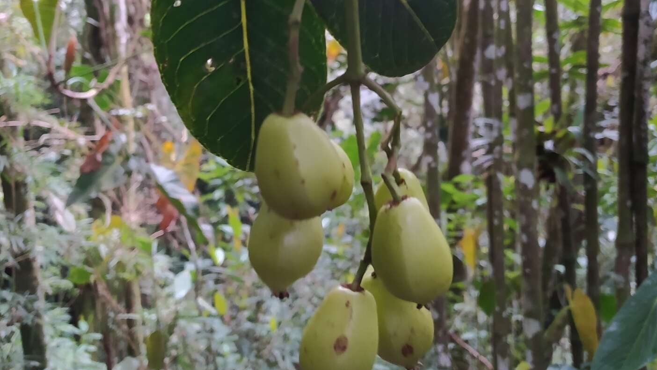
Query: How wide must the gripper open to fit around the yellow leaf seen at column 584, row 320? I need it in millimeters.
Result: I'd say 26 mm.
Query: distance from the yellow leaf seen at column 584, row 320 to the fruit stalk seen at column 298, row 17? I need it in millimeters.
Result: approx 719 mm
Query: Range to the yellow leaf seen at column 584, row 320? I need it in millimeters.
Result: Close to 895 mm.
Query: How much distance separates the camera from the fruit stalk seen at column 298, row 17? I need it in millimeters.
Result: Roughly 299 mm.
